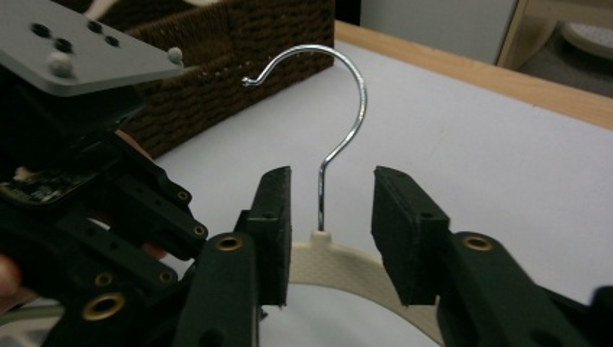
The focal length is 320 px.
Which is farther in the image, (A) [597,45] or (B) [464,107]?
(A) [597,45]

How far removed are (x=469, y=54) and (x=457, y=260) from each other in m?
1.535

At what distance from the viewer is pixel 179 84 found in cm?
30.0

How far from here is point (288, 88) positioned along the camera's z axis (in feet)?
1.308

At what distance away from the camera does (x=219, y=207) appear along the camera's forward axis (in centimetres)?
27.3

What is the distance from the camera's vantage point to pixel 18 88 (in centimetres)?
9.7

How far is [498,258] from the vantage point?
6.5 centimetres

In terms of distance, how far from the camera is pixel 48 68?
93mm

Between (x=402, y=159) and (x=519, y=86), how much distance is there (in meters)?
0.221

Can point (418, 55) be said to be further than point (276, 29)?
Yes

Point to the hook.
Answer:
[363,97]

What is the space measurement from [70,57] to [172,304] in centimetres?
9.0

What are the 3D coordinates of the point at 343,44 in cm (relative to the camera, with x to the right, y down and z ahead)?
(5.6, -19.5, 47.4)

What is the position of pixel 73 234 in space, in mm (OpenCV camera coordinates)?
(-87, 23, 116)

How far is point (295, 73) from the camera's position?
0.389 meters

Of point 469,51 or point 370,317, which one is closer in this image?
point 370,317

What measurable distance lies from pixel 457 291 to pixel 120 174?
0.150m

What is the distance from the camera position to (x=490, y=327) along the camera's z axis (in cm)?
5.0
